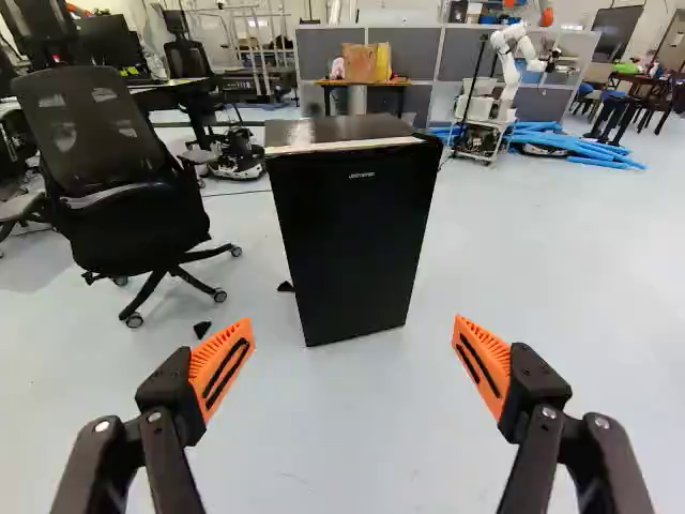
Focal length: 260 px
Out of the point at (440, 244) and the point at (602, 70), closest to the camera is the point at (440, 244).
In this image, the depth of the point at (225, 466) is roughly 0.78 m.
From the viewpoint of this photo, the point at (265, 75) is 5.00 m away.
